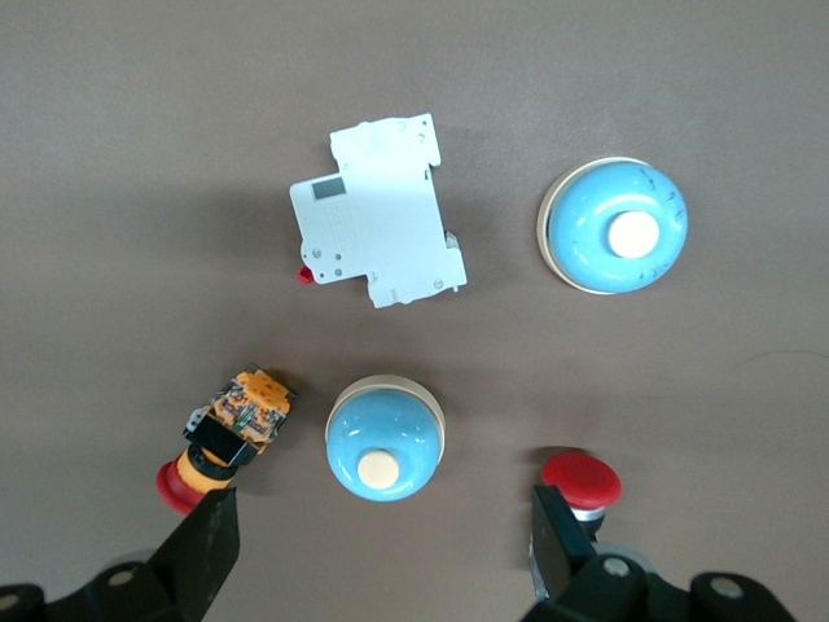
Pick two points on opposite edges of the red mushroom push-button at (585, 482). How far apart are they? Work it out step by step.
Real size ≈ 3.7 cm
Edge pixels: (555, 453), (610, 506)
Size in pixels = sqrt((610 - 555)^2 + (506 - 453)^2) = 76 px
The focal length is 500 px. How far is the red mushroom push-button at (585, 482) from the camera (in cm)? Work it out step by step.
Distance from the camera = focal length * real size / size in pixels = 500 * 3.7 / 76 = 24.3 cm
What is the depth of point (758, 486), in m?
0.276
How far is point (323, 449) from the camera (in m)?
0.282
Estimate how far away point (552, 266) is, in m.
0.240
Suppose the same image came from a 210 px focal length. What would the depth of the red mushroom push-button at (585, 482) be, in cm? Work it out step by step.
Distance from the camera = focal length * real size / size in pixels = 210 * 3.7 / 76 = 10.2 cm
